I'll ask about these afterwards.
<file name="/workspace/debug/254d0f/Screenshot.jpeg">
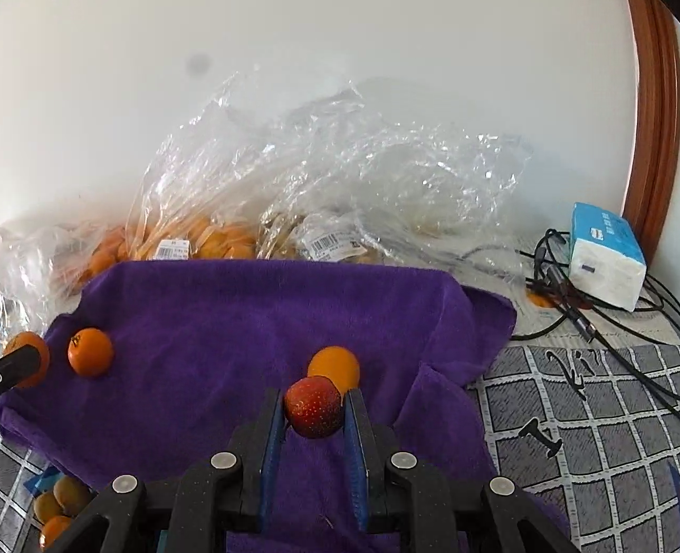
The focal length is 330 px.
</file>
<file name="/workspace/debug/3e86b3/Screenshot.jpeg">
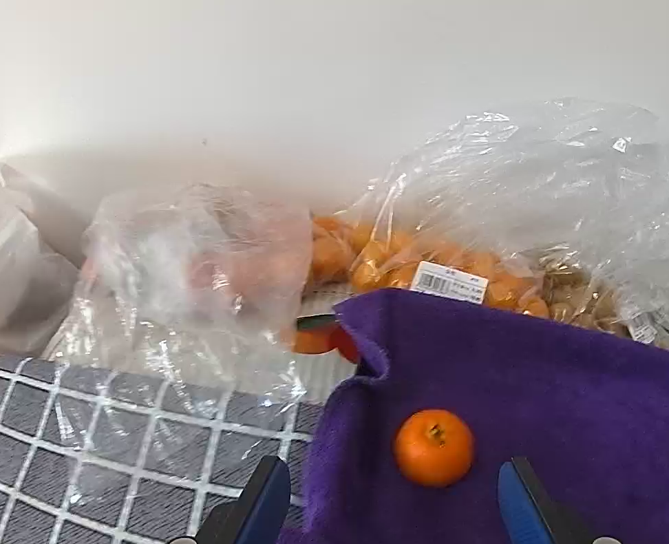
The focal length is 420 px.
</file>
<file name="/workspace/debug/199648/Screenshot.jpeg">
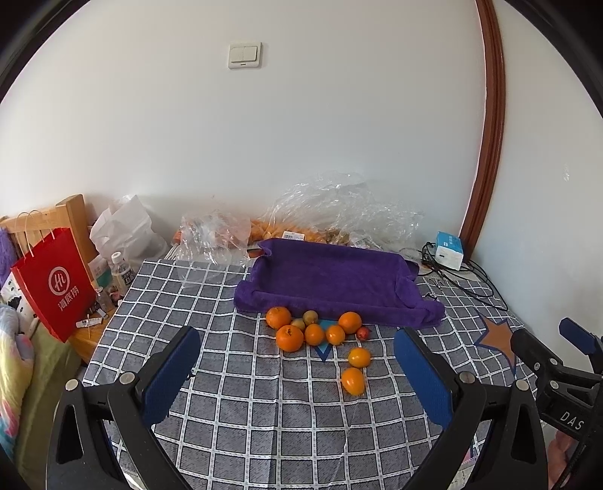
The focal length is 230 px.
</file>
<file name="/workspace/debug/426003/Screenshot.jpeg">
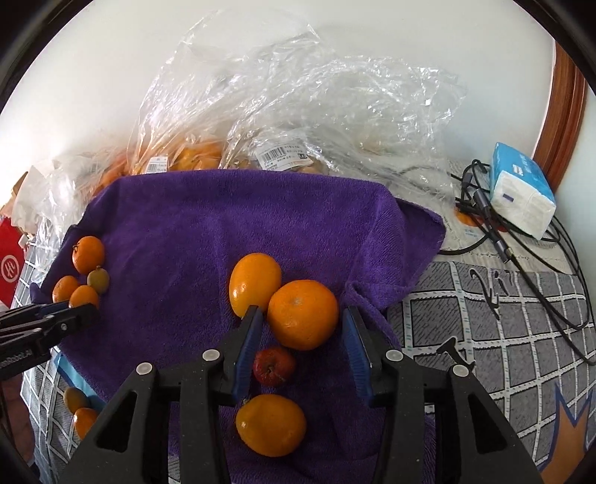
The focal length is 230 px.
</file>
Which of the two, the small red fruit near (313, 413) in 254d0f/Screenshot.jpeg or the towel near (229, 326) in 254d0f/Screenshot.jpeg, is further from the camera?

the towel

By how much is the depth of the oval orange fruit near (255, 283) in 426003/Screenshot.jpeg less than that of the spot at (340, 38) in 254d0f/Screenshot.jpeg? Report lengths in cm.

16.6cm

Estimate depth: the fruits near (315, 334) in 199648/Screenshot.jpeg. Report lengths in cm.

around 34.6cm

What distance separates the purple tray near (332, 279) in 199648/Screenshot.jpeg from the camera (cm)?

around 49.5cm

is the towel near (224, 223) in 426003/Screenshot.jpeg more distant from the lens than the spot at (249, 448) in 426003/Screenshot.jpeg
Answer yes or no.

yes

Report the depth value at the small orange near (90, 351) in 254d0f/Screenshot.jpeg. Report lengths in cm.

around 19.3cm

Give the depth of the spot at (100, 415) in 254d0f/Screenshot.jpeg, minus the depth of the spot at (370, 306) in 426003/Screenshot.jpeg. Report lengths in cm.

6.3cm

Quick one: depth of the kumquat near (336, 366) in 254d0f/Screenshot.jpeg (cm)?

around 17.9cm

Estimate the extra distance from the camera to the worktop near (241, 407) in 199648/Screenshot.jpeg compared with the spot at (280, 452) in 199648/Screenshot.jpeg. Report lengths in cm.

around 4.5cm

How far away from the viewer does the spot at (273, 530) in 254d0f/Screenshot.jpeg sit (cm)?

around 12.2cm

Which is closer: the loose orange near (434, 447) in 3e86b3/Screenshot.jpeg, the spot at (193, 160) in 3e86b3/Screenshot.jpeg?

the loose orange near (434, 447) in 3e86b3/Screenshot.jpeg

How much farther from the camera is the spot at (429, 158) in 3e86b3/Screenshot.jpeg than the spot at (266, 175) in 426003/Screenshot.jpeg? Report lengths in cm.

14.7cm

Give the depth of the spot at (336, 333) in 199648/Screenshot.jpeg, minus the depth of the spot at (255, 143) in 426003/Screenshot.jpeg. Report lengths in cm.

13.5cm

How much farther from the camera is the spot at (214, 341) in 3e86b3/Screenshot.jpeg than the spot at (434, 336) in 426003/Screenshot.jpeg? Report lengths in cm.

13.2cm

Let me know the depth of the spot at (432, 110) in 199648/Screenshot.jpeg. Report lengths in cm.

around 50.0cm

